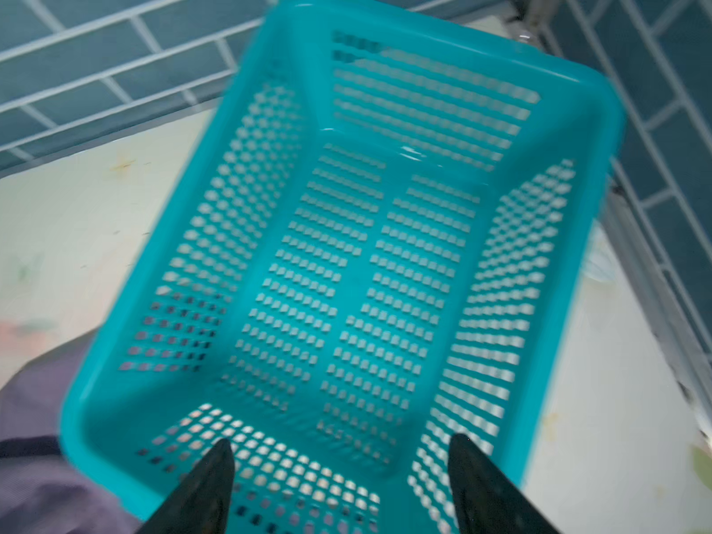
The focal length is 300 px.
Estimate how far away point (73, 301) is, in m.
0.318
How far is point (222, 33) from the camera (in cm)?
28.5
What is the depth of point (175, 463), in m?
0.177
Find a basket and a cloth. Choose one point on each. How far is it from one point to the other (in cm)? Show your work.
Basket: pixel (337, 317), depth ≈ 28.0 cm
Cloth: pixel (20, 490), depth ≈ 26.7 cm
Gap in the image plane ≈ 31.8 cm
Depth gap = 28.0 − 26.7 = 1.3 cm
Straight-line distance = √(gap in the image plane² + depth gap²) = √(31.8² + 1.3²) = 31.8 cm
